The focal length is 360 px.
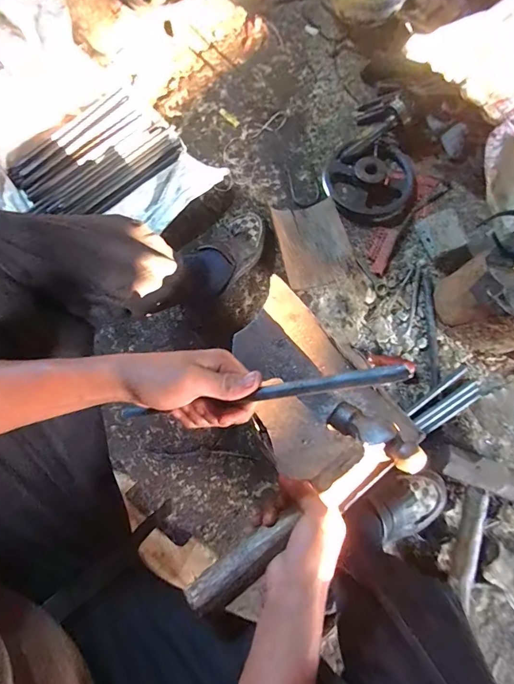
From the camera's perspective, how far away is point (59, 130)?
818mm

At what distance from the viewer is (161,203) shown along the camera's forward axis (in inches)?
31.02

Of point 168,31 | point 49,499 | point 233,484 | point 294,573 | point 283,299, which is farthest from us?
point 168,31

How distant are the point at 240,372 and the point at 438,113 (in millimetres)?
877

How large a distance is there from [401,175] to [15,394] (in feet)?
2.85

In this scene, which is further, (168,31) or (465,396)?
(168,31)

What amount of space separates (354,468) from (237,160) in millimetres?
732

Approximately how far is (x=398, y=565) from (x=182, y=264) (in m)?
0.54

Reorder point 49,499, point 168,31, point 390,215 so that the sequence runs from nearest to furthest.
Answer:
point 49,499
point 390,215
point 168,31

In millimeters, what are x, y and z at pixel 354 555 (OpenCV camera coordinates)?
(136, 297, 512)

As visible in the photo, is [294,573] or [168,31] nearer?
[294,573]

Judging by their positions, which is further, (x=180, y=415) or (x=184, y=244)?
(x=184, y=244)

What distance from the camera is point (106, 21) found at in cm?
85.4

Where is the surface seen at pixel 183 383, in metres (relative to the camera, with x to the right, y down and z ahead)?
(-0.059, 0.033, 0.293)

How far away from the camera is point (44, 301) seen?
1.338ft

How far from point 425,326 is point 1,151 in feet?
3.25

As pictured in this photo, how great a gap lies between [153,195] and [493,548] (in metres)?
0.94

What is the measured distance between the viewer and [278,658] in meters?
0.30

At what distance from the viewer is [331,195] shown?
31.49 inches

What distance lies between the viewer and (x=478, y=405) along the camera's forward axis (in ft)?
2.36

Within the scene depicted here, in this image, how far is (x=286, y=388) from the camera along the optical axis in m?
0.28

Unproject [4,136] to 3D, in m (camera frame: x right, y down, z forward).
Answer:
(-0.552, -0.450, 0.790)

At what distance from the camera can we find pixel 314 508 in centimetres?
35.2
